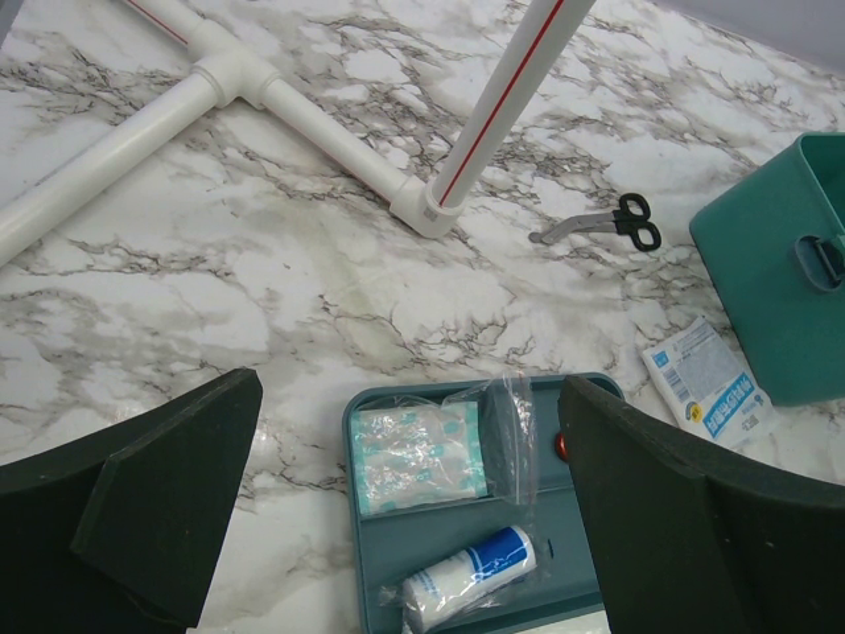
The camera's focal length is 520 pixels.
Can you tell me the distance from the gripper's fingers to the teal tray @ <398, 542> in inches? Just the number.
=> 8.5
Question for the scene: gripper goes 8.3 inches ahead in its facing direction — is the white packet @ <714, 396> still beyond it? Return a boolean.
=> False
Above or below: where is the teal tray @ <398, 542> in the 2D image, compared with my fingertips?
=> Below
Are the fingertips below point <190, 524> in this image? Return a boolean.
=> False
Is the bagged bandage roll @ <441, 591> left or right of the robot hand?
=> right
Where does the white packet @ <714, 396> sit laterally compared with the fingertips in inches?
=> 10.0 right
